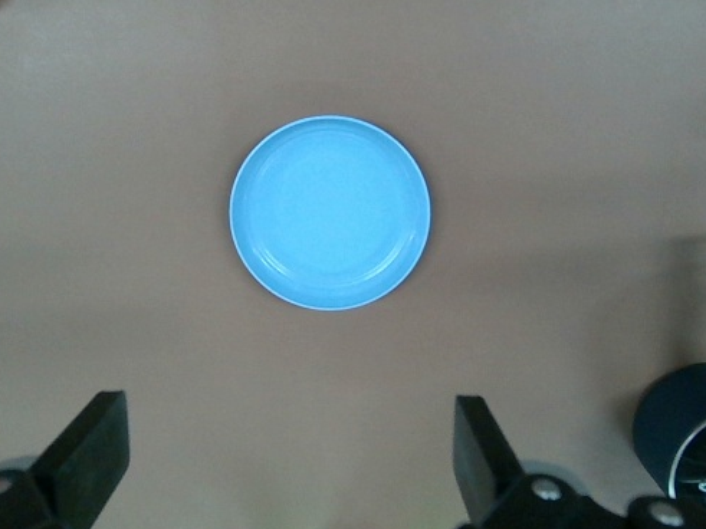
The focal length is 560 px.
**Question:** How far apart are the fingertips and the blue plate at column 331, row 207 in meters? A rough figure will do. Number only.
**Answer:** 0.41

